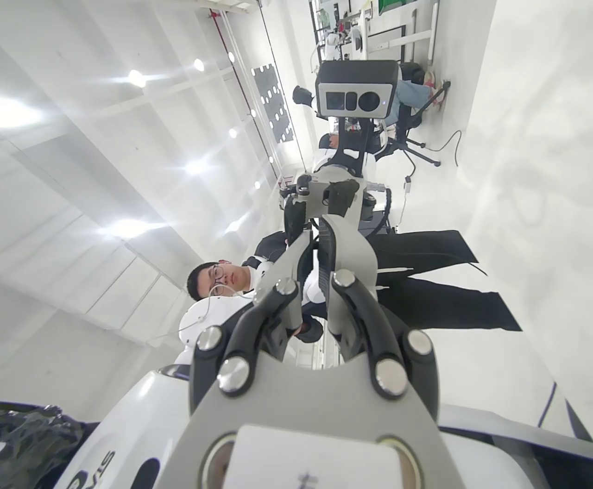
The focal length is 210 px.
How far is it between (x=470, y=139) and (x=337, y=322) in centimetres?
38.2

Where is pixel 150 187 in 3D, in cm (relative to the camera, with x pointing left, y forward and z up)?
(274.9, 345.8, 68.4)

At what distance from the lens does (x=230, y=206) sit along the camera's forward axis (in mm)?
4876

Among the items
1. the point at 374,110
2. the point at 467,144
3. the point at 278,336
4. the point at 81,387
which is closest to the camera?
the point at 278,336

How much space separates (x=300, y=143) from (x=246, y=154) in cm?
158.8

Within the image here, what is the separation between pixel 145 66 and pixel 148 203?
2.400m

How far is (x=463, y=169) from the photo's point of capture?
0.353m

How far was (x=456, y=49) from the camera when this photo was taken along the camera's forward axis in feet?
5.135

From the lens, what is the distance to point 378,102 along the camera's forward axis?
0.564 feet

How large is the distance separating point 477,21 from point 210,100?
487.8 centimetres

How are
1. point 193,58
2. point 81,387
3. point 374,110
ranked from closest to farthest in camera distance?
point 374,110 < point 81,387 < point 193,58

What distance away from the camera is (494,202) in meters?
0.283

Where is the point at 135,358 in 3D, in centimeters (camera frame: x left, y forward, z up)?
(270.2, 313.3, -197.2)

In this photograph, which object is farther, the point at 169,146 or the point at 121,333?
the point at 169,146

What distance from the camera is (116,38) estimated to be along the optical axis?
323.4 cm

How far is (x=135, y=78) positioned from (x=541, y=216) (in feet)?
17.016

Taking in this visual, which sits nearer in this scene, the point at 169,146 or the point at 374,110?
the point at 374,110

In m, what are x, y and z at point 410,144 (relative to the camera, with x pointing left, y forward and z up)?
(-1.242, 2.664, 1.087)

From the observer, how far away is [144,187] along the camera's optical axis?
11.077ft

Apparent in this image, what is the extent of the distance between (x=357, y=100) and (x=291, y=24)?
6.607m

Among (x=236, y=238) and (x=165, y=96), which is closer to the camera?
(x=165, y=96)

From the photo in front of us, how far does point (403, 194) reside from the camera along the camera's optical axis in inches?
130.84

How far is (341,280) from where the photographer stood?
0.083 meters
